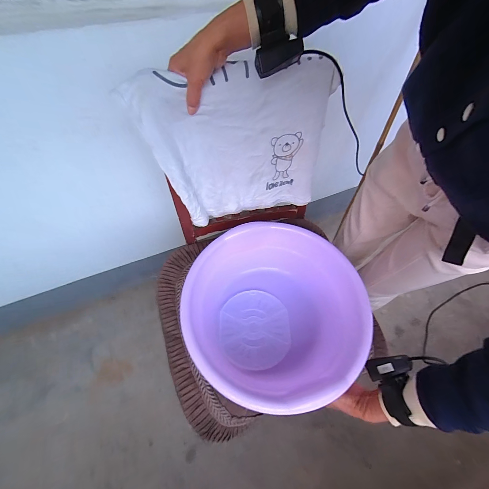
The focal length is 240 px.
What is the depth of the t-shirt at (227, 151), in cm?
49.8
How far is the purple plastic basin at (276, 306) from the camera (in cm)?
51.1
